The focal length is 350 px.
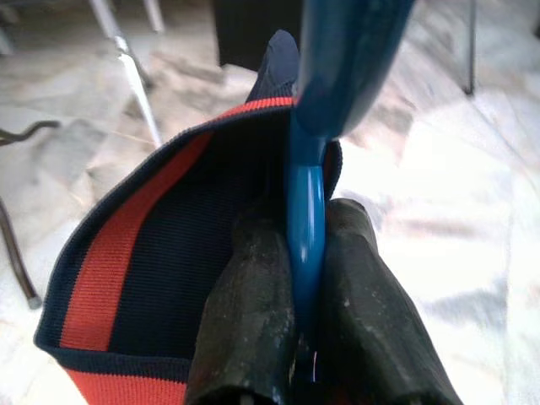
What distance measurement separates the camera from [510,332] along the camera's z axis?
0.771 meters

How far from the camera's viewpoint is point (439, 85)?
49.06 inches

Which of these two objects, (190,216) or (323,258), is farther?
(190,216)

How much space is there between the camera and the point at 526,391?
0.706 meters

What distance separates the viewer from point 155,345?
0.316 ft

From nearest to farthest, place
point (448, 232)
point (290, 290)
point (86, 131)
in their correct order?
point (290, 290) → point (448, 232) → point (86, 131)

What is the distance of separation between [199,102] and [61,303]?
3.841 ft

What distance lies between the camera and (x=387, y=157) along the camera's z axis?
104.9 cm

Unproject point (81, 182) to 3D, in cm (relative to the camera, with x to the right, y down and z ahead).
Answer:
(-54.4, -5.2, 97.5)

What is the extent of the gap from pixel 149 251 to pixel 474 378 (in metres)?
0.848

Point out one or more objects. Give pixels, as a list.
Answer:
- blue hanger [316,152]

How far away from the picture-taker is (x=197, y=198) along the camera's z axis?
0.345 ft

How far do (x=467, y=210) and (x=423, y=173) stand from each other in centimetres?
15.6

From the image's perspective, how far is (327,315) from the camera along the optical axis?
0.198 ft

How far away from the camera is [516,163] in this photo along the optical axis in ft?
3.413

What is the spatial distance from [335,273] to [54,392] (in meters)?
0.862

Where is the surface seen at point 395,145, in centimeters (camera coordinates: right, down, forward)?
(38.2, -17.3, 107.7)

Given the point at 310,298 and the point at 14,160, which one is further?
the point at 14,160
